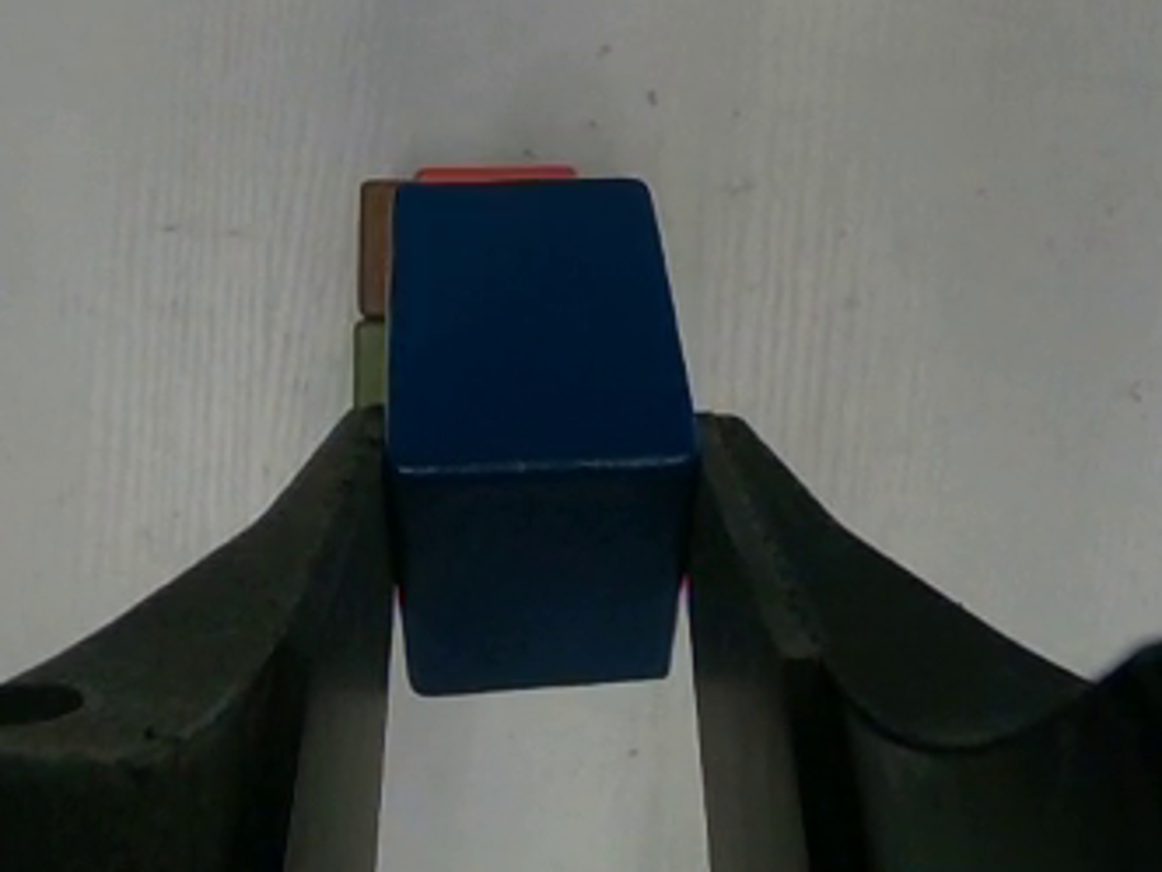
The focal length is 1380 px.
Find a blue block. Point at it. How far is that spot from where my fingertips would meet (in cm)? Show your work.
Where the fingertips would meet: at (554, 408), depth ~ 14.9 cm
Blue block: at (544, 404), depth ~ 13.3 cm
Ahead = object depth - fingertip depth = 13.3 - 14.9 = -1.6 cm
Right of the fingertips ~ -0.1 cm
Down from the fingertips ~ -0.2 cm
Distance = sqrt(ahead**2 + right**2 + down**2) = sqrt((-1.6)**2 + (-0.1)**2 + (-0.2)**2) = 1.6 cm
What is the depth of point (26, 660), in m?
0.326
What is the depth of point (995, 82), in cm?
32.6
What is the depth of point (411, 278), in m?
0.147
